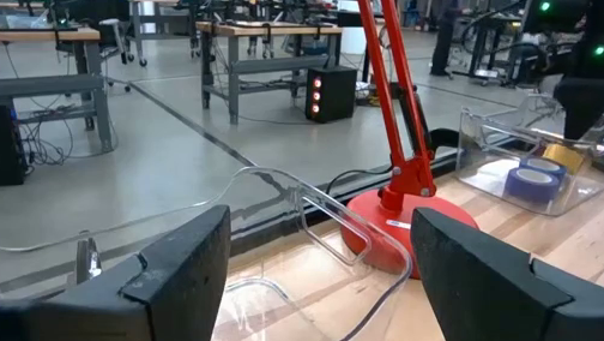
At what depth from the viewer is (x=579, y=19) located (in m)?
0.500

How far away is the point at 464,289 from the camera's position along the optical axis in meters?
0.082

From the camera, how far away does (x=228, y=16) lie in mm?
3264

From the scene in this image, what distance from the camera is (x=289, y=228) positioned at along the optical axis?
42.7 cm

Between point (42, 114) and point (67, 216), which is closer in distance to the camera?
point (67, 216)

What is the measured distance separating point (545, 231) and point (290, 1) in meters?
3.514

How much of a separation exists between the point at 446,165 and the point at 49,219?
2128mm

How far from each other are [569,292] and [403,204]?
15.38 inches

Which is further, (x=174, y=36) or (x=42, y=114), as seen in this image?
(x=174, y=36)

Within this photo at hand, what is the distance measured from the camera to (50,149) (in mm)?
2825

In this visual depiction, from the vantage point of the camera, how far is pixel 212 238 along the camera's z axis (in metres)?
0.085

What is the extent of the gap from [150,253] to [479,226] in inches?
18.33

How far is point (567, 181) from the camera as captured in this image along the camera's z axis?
0.525 m

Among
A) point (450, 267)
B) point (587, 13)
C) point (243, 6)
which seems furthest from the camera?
point (243, 6)

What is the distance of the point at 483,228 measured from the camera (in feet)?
1.518

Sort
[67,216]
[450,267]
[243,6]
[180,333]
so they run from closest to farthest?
[180,333], [450,267], [67,216], [243,6]

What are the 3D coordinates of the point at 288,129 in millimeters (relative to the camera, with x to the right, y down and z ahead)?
(-126, -369, 3466)

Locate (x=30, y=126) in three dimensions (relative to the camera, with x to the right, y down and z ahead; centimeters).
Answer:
(-218.1, -35.1, 302.4)

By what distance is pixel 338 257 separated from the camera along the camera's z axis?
39.8cm

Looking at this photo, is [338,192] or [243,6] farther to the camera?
[243,6]

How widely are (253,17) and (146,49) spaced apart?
213.0 centimetres

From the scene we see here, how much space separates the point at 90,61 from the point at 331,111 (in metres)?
2.076

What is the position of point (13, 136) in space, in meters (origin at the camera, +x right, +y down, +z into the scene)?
(-1.709, -0.202, 2.228)
